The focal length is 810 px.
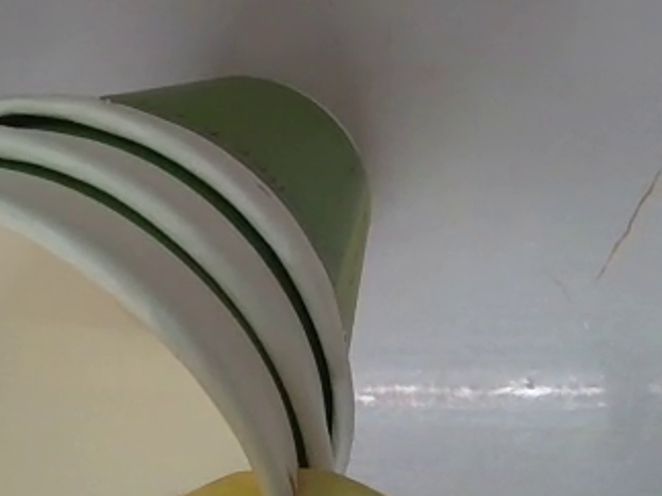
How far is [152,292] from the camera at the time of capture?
0.075 meters

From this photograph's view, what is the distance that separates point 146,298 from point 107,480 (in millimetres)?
81

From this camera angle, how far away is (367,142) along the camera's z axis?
22.4 cm

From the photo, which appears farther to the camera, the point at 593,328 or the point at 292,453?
the point at 593,328

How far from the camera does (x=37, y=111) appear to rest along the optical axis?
107 millimetres

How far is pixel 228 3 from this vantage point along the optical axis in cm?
22.0

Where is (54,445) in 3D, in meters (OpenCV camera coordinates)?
(-0.050, 0.036, 0.144)

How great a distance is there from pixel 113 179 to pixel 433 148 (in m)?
0.144

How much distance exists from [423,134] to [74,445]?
124 millimetres

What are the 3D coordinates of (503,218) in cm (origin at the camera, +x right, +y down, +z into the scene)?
(4.7, -0.8, 22.3)

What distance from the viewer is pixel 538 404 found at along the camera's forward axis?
23.8cm

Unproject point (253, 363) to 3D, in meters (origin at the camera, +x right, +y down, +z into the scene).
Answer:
(-0.008, 0.012, 0.085)

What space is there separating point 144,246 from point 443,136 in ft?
0.492

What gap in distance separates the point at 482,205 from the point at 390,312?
0.137ft

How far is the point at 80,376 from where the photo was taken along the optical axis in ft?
0.487

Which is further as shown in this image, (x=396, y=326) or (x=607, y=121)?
(x=396, y=326)

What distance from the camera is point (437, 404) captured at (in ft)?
0.804

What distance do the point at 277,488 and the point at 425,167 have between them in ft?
0.498

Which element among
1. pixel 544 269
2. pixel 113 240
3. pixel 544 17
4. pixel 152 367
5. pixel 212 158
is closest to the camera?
pixel 113 240

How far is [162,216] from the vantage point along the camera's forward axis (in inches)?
3.45

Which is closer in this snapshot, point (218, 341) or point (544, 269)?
point (218, 341)

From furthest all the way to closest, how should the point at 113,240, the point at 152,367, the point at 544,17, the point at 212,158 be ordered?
the point at 544,17
the point at 152,367
the point at 212,158
the point at 113,240

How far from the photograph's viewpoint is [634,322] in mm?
225
